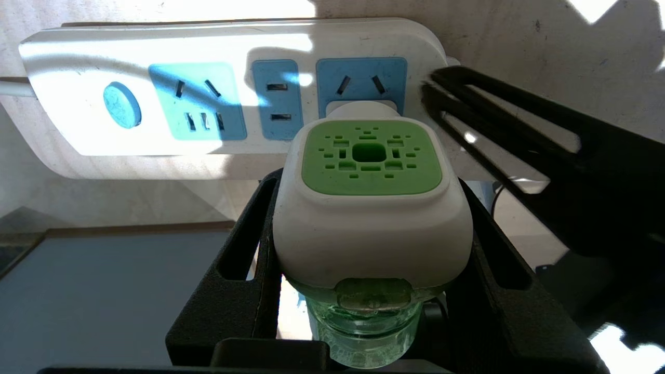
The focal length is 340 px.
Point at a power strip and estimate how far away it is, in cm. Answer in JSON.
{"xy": [199, 89], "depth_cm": 15.5}
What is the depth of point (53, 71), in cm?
15.1
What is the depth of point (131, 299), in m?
1.104
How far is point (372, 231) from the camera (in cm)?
7.6
